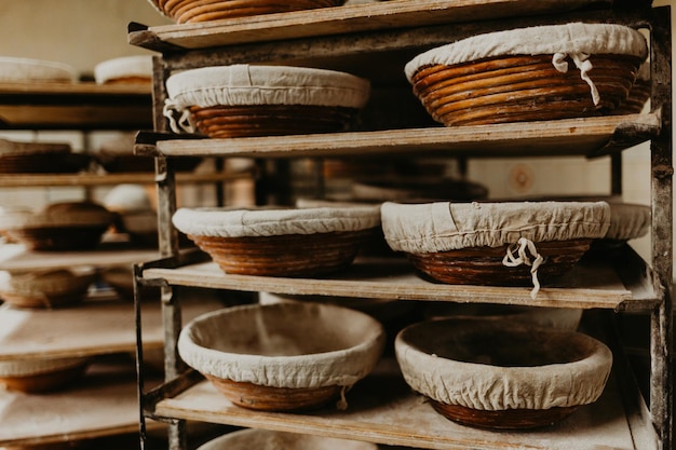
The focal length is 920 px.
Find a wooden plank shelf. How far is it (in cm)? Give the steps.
Position in the image: (433, 139)
Edges: (135, 148), (658, 131)
Size in the image = sqrt((658 - 135)**2 + (148 - 131)**2) = 523 px
Physical size ~ 57.1 cm
Depth = focal length * physical size / size in the image = 920 * 57.1 / 523 = 100.4 cm
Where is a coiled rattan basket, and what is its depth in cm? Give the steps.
Position in the image: (528, 75)
Edges: (414, 87), (645, 57)
Size in the image = sqrt((645 - 414)**2 + (87 - 57)**2) = 233 px
Physical size ~ 23.6 cm
Depth = focal length * physical size / size in the image = 920 * 23.6 / 233 = 93.2 cm
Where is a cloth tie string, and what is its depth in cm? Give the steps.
Position in the image: (525, 260)
Edges: (516, 242), (539, 289)
Size in the image = sqrt((539 - 516)**2 + (289 - 242)**2) = 52 px
Physical size ~ 5.3 cm
Depth = focal length * physical size / size in the image = 920 * 5.3 / 52 = 93.8 cm
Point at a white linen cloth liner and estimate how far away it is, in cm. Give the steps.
Position in the image: (540, 44)
Edges: (406, 64), (644, 42)
Size in the image = sqrt((644 - 406)**2 + (64 - 42)**2) = 239 px
Physical size ~ 23.6 cm
Depth = focal length * physical size / size in the image = 920 * 23.6 / 239 = 90.8 cm
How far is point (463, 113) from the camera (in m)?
0.984
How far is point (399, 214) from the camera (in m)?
1.005
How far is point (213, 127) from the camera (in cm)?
109.2
